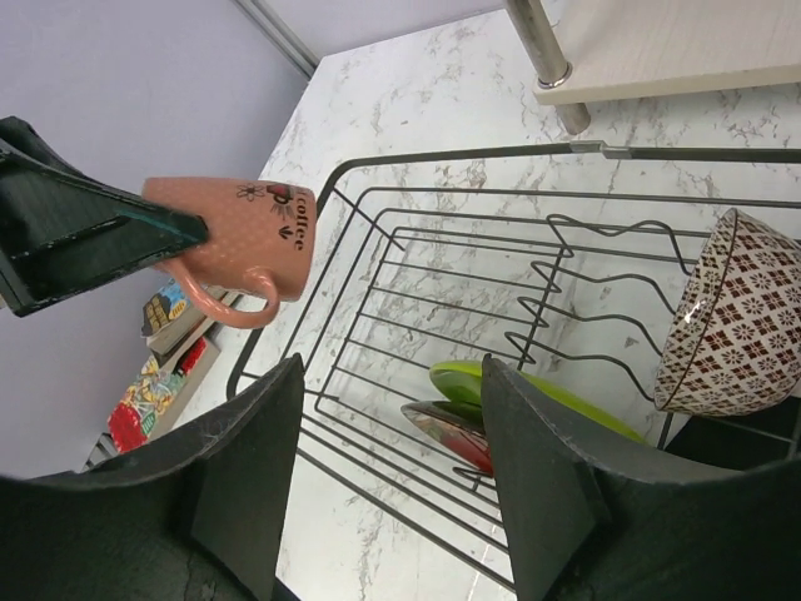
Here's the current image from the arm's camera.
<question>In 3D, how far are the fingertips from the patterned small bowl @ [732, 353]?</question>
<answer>The straight-line distance between the gripper tips and the patterned small bowl @ [732, 353] is 167 mm.</answer>
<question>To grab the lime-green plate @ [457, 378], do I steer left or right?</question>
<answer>In this image, the lime-green plate @ [457, 378] sits on the gripper's right.</answer>
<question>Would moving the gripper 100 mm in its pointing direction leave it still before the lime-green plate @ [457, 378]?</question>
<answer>No</answer>
